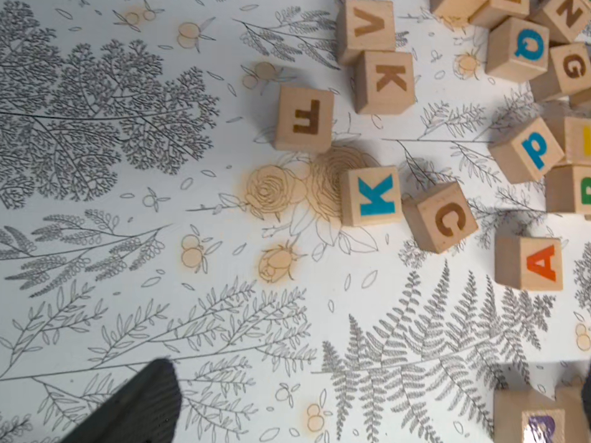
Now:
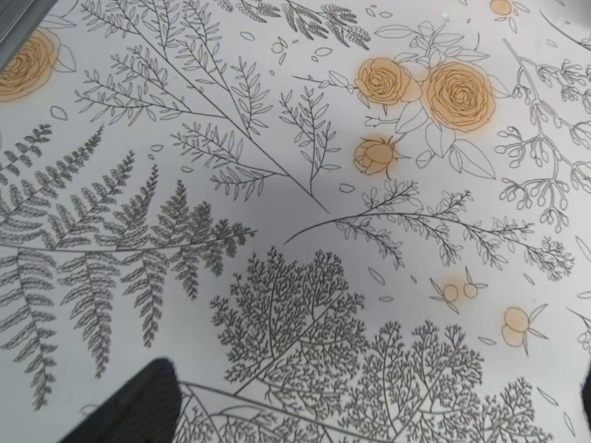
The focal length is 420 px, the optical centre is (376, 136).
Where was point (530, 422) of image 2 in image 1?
[202, 92]
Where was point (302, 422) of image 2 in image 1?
[15, 116]
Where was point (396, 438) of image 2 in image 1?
[95, 116]
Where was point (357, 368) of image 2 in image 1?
[56, 77]
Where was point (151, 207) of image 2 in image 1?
out of view
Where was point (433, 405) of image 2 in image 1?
[123, 92]
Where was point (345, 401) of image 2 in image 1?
[49, 99]
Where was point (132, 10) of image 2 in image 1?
out of view
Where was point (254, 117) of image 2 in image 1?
out of view
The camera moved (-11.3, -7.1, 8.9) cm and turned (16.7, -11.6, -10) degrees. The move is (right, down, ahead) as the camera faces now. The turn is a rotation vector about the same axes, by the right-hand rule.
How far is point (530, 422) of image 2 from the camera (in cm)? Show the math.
In image 1: (202, 92)
Lens distortion: small, but non-square pixels can throw off triangulation
Depth: about 16.8 cm
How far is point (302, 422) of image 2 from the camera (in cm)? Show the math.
In image 1: (15, 116)
Lens distortion: small, but non-square pixels can throw off triangulation
Depth: about 15.8 cm
